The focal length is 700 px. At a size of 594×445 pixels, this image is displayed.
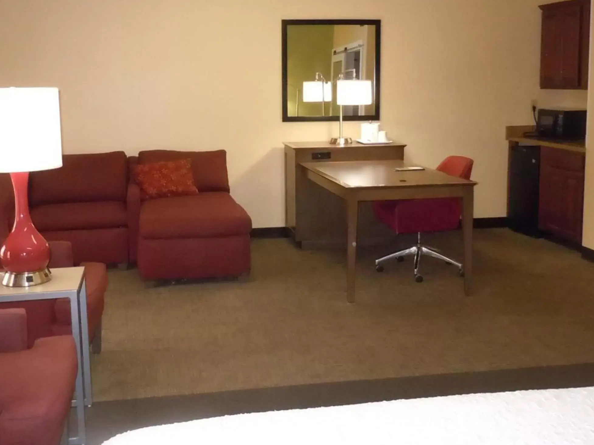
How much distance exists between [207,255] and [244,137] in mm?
1657

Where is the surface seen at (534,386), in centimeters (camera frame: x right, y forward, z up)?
(113, 345, -78)

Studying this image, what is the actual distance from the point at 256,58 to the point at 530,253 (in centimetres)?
287

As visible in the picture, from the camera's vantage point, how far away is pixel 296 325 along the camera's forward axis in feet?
13.9

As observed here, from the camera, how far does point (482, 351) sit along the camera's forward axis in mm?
3869

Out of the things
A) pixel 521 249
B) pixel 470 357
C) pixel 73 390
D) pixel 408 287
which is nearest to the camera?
pixel 73 390

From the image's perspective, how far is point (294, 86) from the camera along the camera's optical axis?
247 inches

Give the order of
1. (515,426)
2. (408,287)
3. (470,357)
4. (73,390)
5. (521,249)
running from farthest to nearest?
(521,249) > (408,287) > (470,357) > (73,390) > (515,426)

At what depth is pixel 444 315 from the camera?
442 centimetres

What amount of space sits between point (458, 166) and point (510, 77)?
6.41 ft

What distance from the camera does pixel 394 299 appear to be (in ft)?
15.5

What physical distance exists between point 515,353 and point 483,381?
44cm

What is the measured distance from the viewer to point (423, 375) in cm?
356

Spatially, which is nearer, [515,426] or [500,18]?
[515,426]

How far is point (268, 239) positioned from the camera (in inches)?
254

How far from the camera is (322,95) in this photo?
632 cm

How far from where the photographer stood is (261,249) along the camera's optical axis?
607 cm

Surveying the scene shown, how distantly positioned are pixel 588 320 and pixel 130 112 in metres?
3.97

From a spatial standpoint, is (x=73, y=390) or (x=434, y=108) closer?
(x=73, y=390)

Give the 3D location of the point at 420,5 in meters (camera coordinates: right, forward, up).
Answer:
(1.13, 6.36, 1.99)

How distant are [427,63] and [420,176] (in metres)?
2.06

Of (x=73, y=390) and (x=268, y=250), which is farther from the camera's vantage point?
(x=268, y=250)

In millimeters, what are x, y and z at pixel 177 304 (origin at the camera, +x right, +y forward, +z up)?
(-793, 4645, -538)
